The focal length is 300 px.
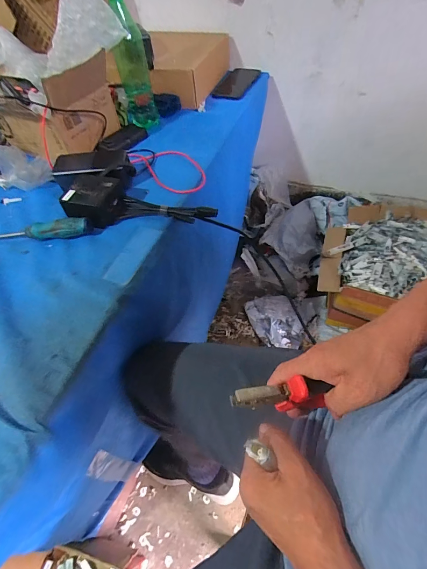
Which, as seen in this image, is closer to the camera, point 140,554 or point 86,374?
point 86,374

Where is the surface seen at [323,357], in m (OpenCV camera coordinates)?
(0.103, 0.069, 0.282)

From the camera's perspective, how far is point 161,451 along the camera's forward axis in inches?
29.97

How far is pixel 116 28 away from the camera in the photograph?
517 mm

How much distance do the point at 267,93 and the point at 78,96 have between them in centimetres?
52.9

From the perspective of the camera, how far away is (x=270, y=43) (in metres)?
0.779

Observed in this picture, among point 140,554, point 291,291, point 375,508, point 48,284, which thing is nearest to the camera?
point 375,508

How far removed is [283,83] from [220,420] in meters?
0.884

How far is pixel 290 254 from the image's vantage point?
107.7 cm

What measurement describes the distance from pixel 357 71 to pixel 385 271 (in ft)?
1.719

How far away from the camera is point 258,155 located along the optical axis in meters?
1.000

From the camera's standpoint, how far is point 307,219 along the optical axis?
1055mm

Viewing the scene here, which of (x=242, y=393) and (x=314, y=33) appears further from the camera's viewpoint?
(x=314, y=33)

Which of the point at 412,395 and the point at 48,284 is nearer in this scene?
the point at 412,395

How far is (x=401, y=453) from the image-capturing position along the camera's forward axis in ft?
0.760

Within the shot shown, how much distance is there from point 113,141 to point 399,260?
0.805 metres

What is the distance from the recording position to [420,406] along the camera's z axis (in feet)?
0.799

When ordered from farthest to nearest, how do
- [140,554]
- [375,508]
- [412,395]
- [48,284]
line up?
[140,554] > [48,284] > [412,395] > [375,508]

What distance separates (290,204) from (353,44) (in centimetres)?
44.1

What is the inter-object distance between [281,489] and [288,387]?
0.273 ft

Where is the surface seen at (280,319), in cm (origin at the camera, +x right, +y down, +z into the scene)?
(23.4, 12.1, 104.4)

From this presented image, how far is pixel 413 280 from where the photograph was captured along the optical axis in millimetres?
815

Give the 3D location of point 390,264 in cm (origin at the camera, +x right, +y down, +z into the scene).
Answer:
(50.3, -5.6, 85.3)
